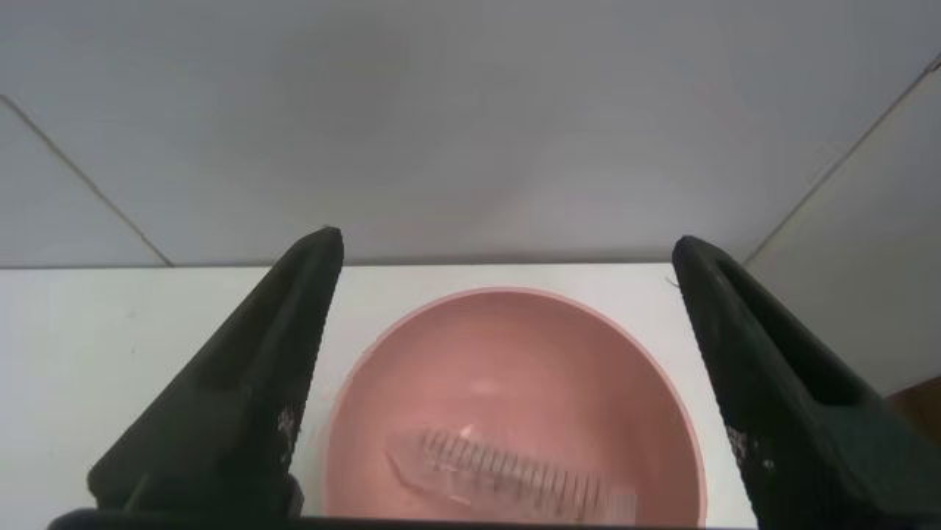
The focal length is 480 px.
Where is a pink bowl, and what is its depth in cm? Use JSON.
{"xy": [505, 367], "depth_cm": 25.0}
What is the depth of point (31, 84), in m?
0.20
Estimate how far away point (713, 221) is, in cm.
29.6
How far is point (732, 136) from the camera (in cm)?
23.7
